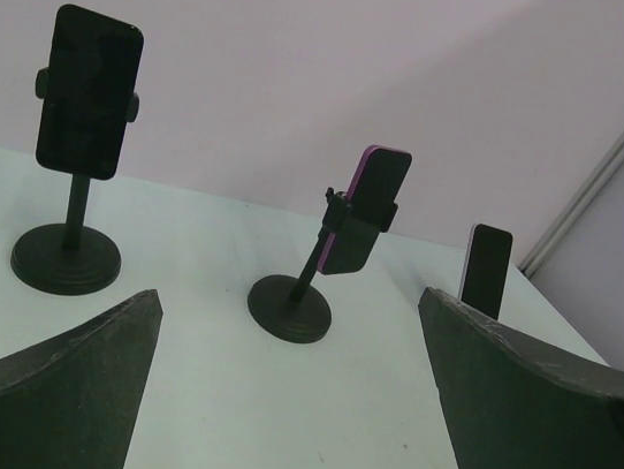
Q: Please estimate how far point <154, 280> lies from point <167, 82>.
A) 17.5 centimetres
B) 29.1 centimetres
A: B
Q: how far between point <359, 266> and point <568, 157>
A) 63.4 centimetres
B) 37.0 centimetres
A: A
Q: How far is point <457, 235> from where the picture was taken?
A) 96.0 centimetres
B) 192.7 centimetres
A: A
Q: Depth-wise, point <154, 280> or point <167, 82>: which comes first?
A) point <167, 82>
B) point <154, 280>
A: B
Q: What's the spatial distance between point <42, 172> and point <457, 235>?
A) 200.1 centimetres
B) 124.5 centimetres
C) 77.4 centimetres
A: C
